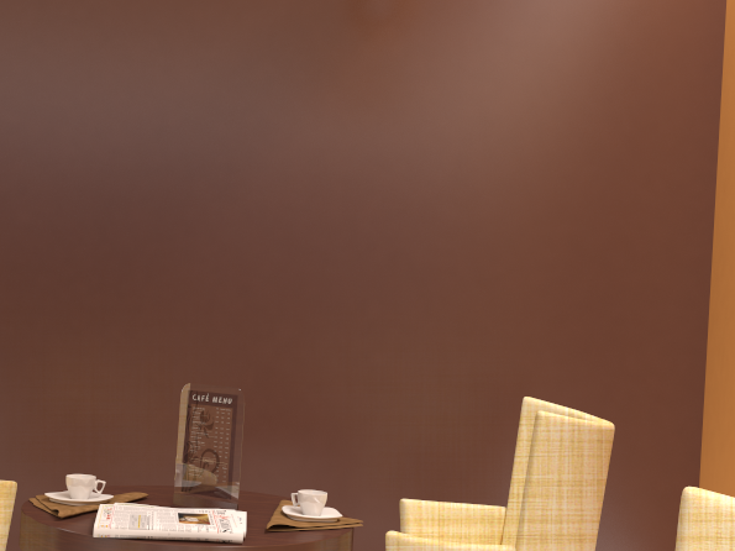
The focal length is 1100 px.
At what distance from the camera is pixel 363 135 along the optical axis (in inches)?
172

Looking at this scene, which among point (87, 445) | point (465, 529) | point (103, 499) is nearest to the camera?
point (103, 499)

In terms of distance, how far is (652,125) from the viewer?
4331 millimetres

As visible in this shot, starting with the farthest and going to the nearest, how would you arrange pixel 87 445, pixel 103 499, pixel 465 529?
pixel 87 445 > pixel 465 529 > pixel 103 499

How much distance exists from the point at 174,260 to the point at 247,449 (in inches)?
31.7

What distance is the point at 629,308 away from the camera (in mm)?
4297

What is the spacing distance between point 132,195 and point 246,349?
0.76 m

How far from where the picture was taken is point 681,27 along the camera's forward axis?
4342 mm

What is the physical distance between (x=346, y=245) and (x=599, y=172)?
1019 mm

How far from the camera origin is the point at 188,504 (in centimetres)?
292

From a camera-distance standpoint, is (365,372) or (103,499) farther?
(365,372)

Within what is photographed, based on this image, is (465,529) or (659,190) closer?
(465,529)

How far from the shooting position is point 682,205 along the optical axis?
4.30 meters

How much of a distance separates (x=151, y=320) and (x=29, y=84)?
107 centimetres

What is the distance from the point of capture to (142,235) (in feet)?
14.2

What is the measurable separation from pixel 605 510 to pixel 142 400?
1851 millimetres

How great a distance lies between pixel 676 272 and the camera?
4295 mm

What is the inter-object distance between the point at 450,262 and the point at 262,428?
0.99m

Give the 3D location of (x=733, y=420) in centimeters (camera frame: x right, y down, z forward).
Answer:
(124, 50, 383)

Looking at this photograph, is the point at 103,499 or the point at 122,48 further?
the point at 122,48

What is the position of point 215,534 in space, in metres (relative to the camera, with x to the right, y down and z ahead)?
(-0.35, 0.59, 2.47)

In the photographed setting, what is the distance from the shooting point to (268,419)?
14.1 ft

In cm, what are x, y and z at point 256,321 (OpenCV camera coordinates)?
(-44, 18, 433)
